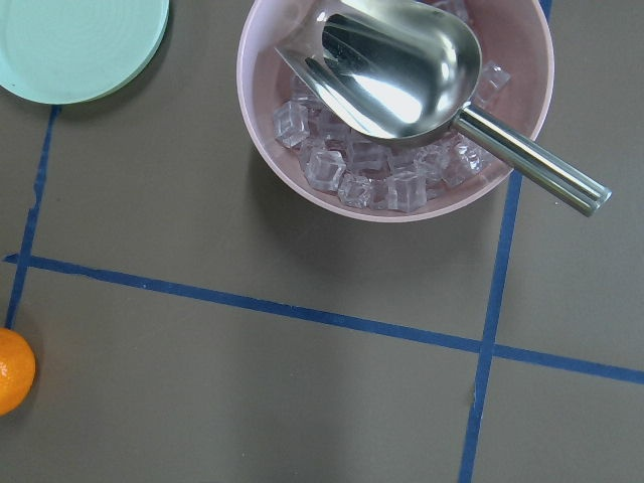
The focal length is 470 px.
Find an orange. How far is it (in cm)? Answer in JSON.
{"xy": [16, 354], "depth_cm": 37.4}
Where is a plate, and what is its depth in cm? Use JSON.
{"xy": [67, 50], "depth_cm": 41.3}
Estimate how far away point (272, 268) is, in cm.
39.1
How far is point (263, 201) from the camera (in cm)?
39.5
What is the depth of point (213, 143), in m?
0.401
